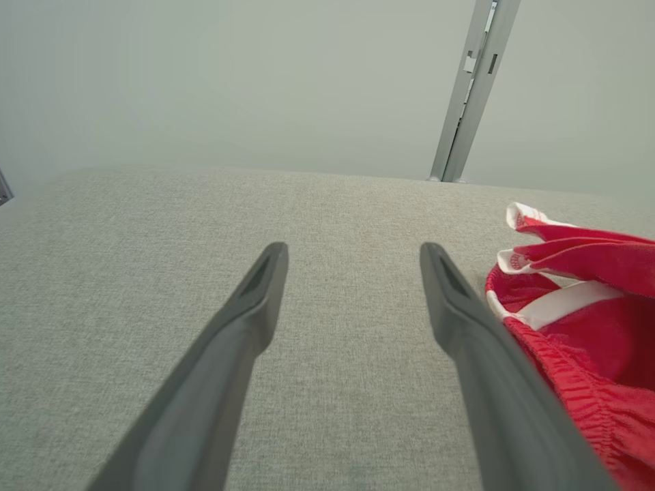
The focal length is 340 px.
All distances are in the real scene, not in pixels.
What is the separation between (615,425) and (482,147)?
0.659m

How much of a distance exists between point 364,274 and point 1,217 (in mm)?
362

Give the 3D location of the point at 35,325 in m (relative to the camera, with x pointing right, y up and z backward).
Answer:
(-0.190, -0.052, -0.217)

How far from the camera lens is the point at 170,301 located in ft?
0.777

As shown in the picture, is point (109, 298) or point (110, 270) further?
point (110, 270)

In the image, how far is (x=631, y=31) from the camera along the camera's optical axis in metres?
0.548

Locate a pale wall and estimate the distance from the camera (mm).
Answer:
(175, 82), 614 mm

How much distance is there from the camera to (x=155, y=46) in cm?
57.6

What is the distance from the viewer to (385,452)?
0.566ft

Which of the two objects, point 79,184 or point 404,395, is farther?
point 79,184

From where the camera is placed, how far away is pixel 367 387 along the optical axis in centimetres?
19.7

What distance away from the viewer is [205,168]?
421 millimetres

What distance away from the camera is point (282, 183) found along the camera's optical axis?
39.2 cm

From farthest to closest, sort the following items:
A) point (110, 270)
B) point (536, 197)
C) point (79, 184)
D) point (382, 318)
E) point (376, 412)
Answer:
point (536, 197) → point (79, 184) → point (110, 270) → point (382, 318) → point (376, 412)

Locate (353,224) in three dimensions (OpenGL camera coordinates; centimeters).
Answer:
(2.5, 2.0, -32.3)

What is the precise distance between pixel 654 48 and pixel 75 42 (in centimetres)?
105.8

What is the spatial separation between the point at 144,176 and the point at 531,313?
409 millimetres

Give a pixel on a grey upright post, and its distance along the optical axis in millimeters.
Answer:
(472, 89), 628 millimeters

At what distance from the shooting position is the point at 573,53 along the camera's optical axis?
57.7cm
